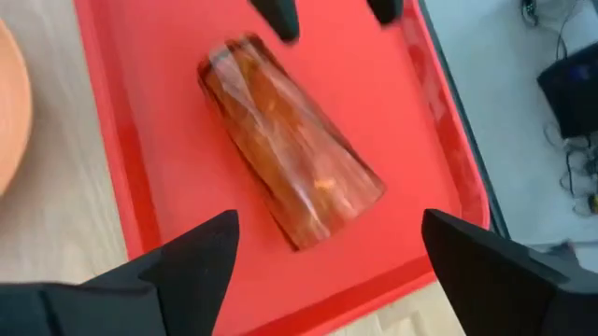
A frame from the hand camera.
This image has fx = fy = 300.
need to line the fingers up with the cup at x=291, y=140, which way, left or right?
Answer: left
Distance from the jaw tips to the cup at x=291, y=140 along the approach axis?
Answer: 96 mm in the pointing direction.
